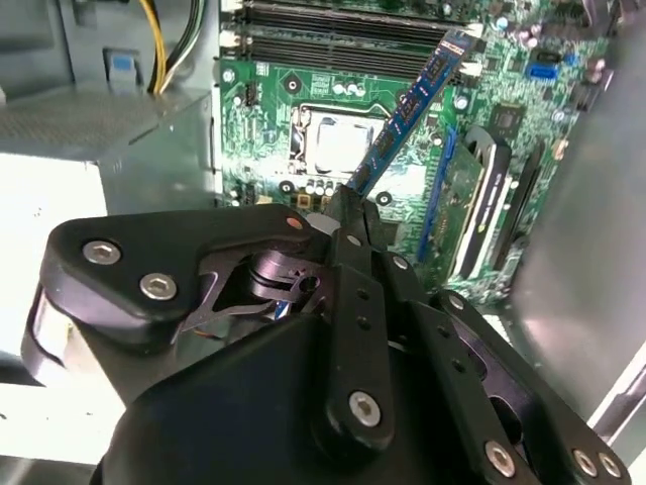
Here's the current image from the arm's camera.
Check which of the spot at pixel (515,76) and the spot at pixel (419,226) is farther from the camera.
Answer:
the spot at pixel (419,226)
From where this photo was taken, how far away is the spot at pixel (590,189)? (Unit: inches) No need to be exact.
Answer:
10 inches
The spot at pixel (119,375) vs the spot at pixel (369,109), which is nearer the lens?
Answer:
the spot at pixel (119,375)
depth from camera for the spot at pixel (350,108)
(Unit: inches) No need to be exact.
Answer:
11 inches
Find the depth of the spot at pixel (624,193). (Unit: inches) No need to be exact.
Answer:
9 inches
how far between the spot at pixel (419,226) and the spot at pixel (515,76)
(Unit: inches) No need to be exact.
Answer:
5 inches
